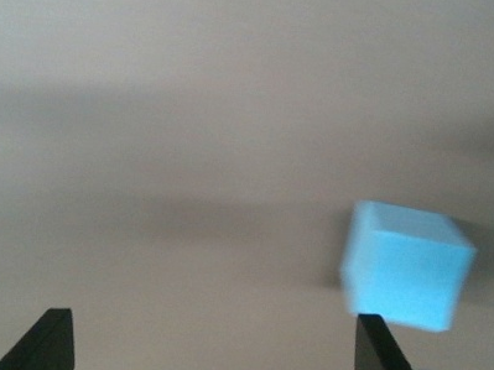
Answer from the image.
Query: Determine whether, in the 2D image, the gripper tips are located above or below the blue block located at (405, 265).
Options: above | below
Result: below
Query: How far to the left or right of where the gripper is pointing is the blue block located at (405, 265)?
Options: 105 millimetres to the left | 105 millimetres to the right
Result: 105 millimetres to the right
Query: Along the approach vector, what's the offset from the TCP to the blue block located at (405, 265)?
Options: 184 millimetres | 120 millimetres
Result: 120 millimetres
